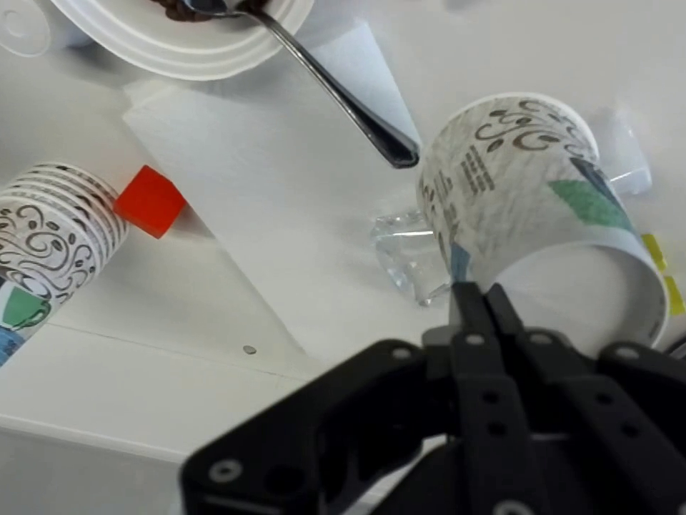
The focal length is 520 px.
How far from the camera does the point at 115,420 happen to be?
52.0cm

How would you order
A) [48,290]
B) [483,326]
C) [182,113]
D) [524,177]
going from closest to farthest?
[483,326] → [524,177] → [182,113] → [48,290]

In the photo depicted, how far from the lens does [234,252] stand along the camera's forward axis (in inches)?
17.13

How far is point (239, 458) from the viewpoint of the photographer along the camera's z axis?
89 mm

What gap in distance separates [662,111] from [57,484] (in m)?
0.586

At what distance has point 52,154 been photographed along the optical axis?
0.421 m

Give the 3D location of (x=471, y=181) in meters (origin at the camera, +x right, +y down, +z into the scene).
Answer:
(0.048, -0.029, 0.194)

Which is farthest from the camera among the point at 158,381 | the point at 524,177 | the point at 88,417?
the point at 158,381

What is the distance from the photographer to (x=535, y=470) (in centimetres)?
7.5

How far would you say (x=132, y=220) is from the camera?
41.3cm

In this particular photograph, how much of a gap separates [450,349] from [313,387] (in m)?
0.036

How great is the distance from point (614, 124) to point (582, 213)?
20.8 centimetres

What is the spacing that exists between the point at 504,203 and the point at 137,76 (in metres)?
0.288

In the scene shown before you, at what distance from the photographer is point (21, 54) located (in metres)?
0.313

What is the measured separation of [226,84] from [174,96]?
1.43 inches

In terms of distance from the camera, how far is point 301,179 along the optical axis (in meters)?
0.385

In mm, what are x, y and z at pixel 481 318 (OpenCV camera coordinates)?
(37, 17, 140)

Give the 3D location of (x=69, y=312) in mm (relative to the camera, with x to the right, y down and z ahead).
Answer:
(-275, 55, 550)

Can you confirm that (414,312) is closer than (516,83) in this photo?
No

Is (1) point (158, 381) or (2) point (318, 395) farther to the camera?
(1) point (158, 381)

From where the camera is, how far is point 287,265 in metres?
0.444

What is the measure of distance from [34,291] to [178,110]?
0.155 m
